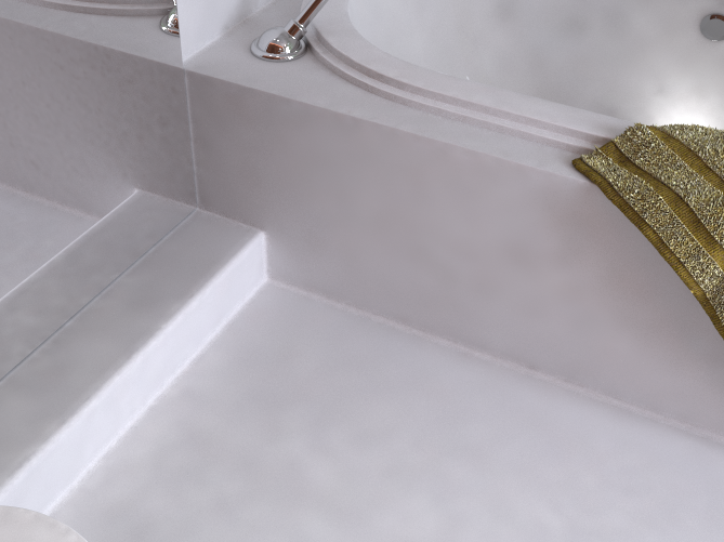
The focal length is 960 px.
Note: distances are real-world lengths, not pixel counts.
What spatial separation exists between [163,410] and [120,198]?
39 cm

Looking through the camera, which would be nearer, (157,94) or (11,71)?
(11,71)

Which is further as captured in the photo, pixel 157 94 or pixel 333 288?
pixel 333 288

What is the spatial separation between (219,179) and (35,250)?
0.46 m

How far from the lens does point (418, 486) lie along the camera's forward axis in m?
1.64

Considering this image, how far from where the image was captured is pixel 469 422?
1.75 metres

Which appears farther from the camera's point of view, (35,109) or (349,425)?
(349,425)

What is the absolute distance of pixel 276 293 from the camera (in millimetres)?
2019

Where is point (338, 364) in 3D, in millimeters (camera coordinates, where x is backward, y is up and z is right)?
(-1860, -180, -46)

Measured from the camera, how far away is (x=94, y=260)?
1.76m

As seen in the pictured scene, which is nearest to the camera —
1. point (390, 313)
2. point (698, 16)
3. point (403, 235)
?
point (403, 235)

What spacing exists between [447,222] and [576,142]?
0.27 m

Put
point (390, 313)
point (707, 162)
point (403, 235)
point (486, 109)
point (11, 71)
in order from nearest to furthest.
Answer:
1. point (11, 71)
2. point (707, 162)
3. point (486, 109)
4. point (403, 235)
5. point (390, 313)

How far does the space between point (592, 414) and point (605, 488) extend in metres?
0.17

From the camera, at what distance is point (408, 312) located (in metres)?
1.92

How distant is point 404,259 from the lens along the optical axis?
1.84 m

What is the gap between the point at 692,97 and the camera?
2270 millimetres

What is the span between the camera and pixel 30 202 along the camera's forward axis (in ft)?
5.10

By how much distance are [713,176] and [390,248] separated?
61 cm

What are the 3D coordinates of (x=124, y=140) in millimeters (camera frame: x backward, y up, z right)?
(-1726, 234, -423)

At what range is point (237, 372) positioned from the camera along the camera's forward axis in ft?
6.02

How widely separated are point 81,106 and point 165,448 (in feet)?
1.97

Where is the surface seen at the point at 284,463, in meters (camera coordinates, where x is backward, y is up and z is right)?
(-1.67, -0.33, -0.13)
